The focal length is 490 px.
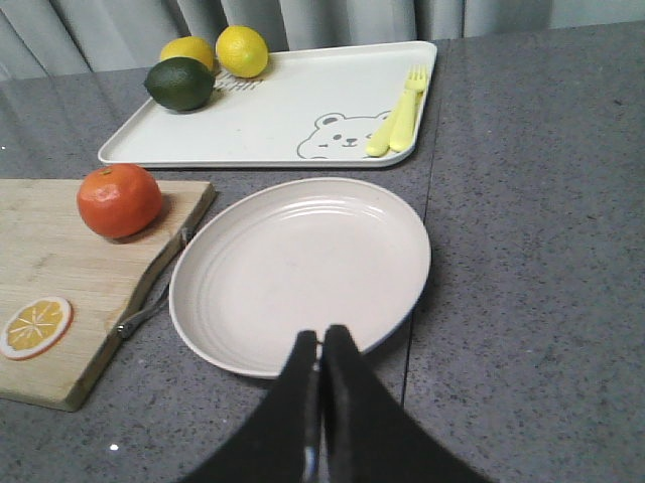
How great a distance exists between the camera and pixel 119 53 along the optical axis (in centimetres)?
83.3

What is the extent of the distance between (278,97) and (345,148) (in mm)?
172

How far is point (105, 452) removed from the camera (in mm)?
315

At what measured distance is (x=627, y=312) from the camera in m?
0.30

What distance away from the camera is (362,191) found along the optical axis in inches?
16.58

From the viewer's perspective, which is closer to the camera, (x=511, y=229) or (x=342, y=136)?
(x=511, y=229)

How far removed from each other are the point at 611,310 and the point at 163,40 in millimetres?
740

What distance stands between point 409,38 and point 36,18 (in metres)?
0.60

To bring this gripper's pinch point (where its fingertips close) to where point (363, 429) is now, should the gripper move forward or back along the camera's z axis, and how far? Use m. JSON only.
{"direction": "back", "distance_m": 0.044}

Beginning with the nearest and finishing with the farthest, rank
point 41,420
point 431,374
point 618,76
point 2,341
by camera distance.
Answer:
point 431,374 < point 41,420 < point 2,341 < point 618,76

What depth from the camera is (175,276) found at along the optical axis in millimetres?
381

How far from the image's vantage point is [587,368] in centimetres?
28.3

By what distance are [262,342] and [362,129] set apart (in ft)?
0.90

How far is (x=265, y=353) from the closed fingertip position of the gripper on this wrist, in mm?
230

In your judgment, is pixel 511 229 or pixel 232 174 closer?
pixel 511 229

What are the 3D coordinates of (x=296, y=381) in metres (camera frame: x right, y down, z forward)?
(-0.005, 0.027, 0.088)

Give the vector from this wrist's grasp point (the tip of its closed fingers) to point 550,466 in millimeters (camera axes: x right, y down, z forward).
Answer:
(112, 87, 133)

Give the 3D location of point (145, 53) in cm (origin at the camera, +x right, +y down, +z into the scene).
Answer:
(-29.6, -29.1, 81.6)

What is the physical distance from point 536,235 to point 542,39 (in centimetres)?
33.9

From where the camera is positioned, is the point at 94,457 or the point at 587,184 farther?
the point at 587,184

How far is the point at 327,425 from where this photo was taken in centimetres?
9.8

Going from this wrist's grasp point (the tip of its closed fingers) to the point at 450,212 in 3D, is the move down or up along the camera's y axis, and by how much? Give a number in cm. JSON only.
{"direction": "up", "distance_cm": 4.7}

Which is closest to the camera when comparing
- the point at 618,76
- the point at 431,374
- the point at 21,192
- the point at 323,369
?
the point at 323,369

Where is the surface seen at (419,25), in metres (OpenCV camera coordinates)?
(0.131, -0.286, 0.691)

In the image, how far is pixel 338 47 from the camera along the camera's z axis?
2.243 feet

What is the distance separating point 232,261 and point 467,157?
232 mm

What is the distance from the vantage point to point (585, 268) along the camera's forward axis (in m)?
0.33
